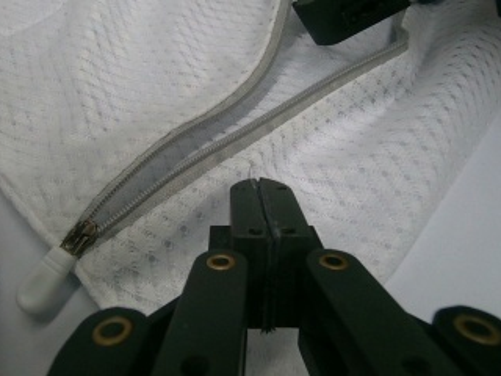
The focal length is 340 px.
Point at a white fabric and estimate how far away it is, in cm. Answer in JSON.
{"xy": [64, 82], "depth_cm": 14.3}
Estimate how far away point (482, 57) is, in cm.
14.3
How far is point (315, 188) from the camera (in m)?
0.117
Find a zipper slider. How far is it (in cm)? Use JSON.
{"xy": [80, 238], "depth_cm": 10.3}
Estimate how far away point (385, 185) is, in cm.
11.5
